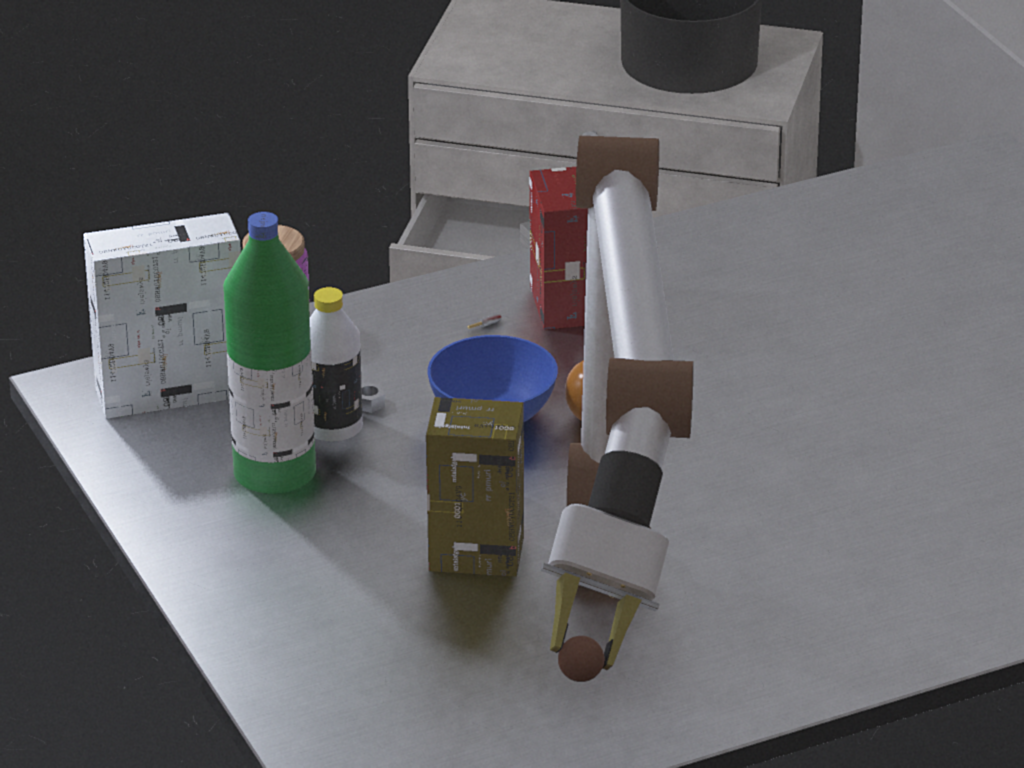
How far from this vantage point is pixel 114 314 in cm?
410.6

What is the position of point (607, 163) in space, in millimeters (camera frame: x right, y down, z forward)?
(94, -218, 3791)

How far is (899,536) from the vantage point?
398.5 cm

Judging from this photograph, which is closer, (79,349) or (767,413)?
(767,413)

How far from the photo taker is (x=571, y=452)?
3874 millimetres

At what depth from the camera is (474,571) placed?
3.931 m

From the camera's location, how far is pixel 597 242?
3.820m

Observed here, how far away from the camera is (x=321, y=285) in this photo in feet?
19.098

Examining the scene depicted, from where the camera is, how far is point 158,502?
404.3 centimetres

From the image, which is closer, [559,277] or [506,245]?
[559,277]

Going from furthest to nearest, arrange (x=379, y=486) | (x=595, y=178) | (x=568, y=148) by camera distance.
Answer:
(x=568, y=148) > (x=379, y=486) > (x=595, y=178)

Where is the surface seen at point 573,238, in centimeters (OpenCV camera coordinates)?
(6.8, -16.2, 426.0)

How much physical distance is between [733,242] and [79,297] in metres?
1.604

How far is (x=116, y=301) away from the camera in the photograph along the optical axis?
4.098m

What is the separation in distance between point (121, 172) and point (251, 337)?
86.83 inches

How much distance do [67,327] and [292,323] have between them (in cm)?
182.9

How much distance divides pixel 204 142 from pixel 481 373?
2063 millimetres
